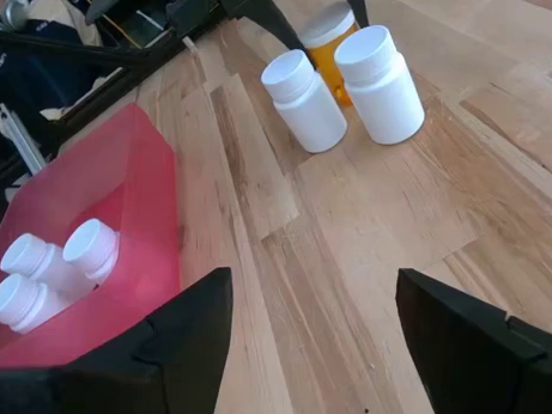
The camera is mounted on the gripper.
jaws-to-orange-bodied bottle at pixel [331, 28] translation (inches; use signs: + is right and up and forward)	[0.9, 3.3, 8.4]
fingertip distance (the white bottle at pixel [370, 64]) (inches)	6.4
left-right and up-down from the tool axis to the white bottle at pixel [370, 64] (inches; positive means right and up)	[1.6, 2.3]
